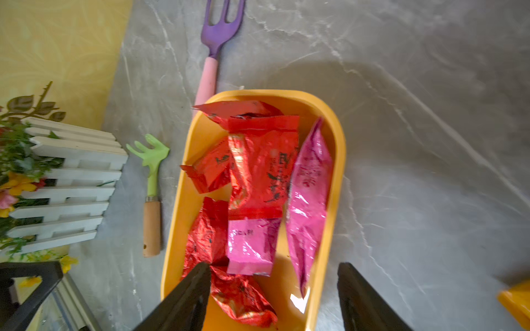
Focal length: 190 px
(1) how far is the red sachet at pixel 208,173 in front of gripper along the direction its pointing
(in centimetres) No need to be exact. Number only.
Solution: 9
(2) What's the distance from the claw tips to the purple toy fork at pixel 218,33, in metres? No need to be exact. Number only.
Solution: 0.31
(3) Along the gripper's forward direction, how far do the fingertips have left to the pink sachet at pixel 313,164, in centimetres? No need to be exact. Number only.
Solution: 7
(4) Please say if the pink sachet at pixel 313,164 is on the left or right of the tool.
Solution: right
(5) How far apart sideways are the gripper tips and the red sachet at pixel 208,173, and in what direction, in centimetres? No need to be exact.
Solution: 6 to the left
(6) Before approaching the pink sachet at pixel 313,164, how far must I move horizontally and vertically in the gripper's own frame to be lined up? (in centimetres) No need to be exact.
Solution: 3 to the right, 2 up
